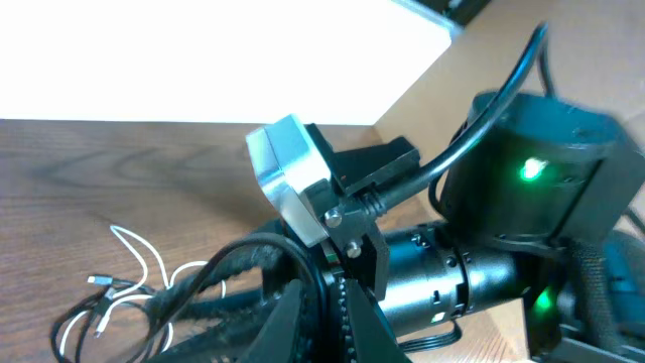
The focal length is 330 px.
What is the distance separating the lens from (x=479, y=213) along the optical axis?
15.1cm

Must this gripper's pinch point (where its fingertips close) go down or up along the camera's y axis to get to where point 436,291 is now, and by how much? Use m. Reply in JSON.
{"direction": "down", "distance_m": 0.021}

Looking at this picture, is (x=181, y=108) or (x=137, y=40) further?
(x=181, y=108)

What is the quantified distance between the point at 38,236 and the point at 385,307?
49.0cm

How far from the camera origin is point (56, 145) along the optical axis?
0.503 meters

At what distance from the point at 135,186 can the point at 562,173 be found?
57.9cm

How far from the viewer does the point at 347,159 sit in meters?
0.116

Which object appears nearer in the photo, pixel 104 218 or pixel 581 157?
pixel 581 157

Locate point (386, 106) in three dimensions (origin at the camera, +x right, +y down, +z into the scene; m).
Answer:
(0.197, -0.242, 1.052)

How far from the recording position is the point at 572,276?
0.498 feet

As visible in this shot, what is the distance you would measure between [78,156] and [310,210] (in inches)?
22.02

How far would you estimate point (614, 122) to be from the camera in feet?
0.452

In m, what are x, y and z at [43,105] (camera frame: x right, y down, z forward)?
(-0.428, -0.116, 0.493)

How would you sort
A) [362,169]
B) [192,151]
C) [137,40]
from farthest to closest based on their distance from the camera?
[192,151]
[137,40]
[362,169]

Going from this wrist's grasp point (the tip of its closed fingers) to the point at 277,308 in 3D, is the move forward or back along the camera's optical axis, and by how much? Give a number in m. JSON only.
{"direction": "back", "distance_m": 0.021}

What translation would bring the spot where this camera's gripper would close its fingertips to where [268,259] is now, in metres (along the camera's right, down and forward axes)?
(-0.028, 0.006, 0.073)

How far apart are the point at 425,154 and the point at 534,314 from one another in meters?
0.848

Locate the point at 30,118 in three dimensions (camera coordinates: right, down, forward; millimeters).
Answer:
(-455, -98, 501)

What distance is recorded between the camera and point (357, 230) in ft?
0.394

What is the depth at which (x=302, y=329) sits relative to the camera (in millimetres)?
74

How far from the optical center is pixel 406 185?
0.117 m

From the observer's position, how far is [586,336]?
0.149 metres

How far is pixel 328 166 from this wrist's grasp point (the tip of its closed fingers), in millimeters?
40

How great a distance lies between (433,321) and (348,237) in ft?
0.274

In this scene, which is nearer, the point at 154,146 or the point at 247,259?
the point at 247,259

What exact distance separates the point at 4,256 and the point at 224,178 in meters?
0.332

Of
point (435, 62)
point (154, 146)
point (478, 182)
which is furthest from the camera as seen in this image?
point (435, 62)
